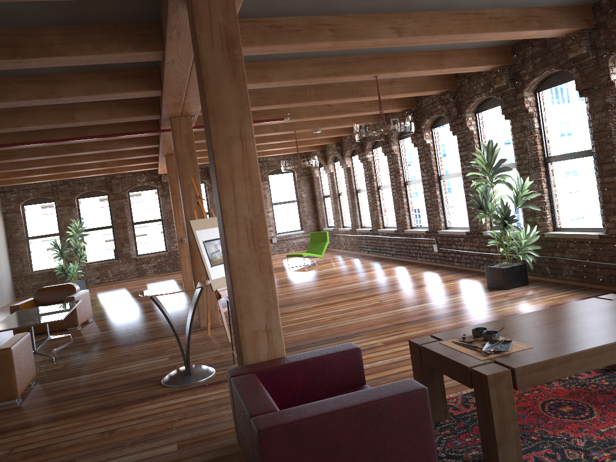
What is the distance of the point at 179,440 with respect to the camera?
3.86 m

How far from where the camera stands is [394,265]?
1135 centimetres

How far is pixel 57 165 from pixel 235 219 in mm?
9263

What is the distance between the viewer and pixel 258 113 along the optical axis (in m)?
9.54

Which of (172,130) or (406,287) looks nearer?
(172,130)

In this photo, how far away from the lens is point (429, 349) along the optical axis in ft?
11.0

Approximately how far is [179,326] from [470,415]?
17.8 feet

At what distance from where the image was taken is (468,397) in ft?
12.6

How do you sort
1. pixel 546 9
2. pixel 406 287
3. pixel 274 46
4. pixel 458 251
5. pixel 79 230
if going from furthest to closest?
1. pixel 79 230
2. pixel 458 251
3. pixel 406 287
4. pixel 546 9
5. pixel 274 46

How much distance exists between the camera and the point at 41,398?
5.37 meters

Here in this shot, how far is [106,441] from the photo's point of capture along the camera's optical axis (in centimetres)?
403

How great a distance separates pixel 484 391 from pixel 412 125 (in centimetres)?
465

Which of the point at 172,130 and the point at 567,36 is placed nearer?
the point at 567,36

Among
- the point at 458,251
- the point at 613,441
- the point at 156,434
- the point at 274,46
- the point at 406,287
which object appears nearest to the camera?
the point at 613,441

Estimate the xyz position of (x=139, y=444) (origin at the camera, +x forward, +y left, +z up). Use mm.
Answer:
(3885, 1230, -1738)

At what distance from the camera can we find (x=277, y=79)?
6.63 meters

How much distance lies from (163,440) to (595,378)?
10.5ft

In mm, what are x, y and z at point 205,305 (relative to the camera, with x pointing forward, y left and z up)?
(7736, 1489, -1436)

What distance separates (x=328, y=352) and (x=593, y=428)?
1623 mm

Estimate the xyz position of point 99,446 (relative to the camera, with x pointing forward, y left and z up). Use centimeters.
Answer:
(397, 155, -178)

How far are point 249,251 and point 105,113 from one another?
16.1 feet

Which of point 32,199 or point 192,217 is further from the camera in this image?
point 32,199

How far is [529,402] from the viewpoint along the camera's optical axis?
3.63m
